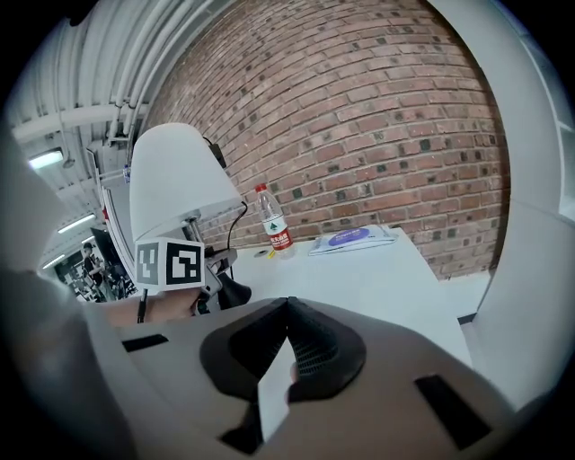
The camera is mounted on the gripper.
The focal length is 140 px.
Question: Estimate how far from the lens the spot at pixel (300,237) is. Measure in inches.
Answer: Around 25.6 in.

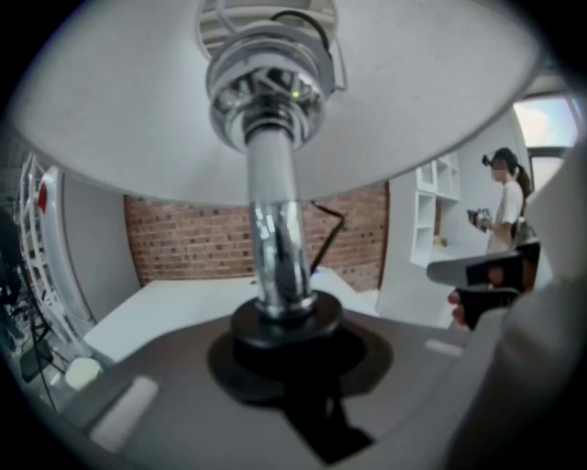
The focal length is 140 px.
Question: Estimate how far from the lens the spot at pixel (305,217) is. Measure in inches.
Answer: Around 36.3 in.

